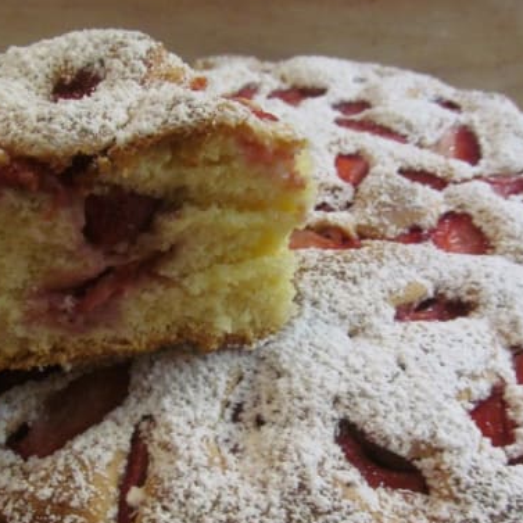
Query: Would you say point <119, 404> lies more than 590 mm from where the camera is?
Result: no
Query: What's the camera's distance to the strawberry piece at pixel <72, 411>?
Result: 32.5 cm
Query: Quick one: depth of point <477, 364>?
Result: 32.9 cm
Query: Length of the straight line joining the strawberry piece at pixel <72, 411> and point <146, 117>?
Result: 7.4 cm
